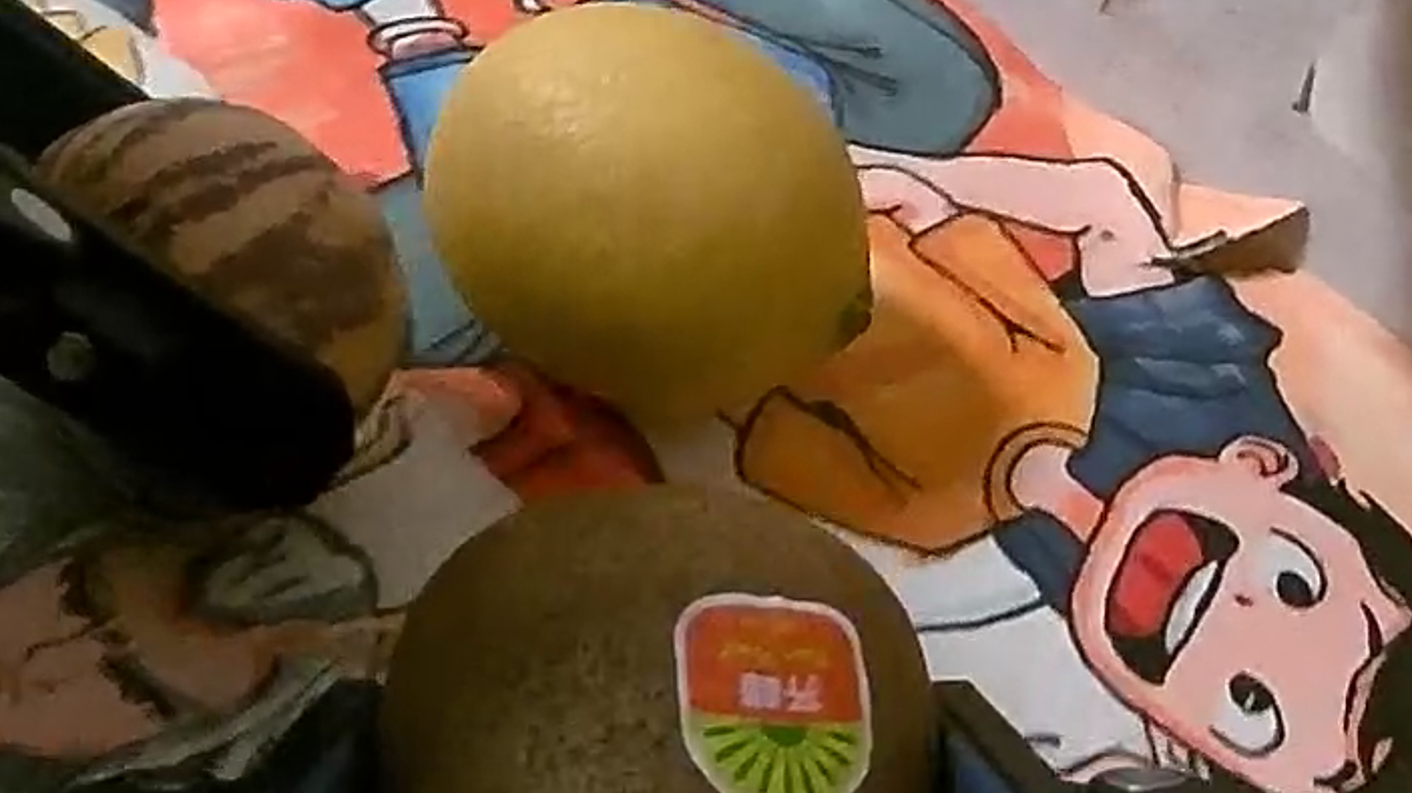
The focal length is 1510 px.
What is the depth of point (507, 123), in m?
0.187
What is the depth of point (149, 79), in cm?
23.3
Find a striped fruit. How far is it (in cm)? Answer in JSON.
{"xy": [219, 197], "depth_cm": 16.2}
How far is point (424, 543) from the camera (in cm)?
19.0
